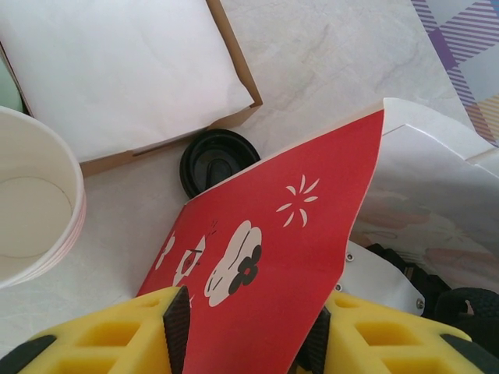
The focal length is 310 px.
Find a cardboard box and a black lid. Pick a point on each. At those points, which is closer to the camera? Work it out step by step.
Cardboard box: pixel (94, 167), depth ~ 27.7 cm
Black lid: pixel (219, 153), depth ~ 33.8 cm
Comparison: 27.7 < 33.8
Answer: cardboard box
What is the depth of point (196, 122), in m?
0.309
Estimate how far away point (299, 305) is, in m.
0.081
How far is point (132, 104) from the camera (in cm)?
28.7
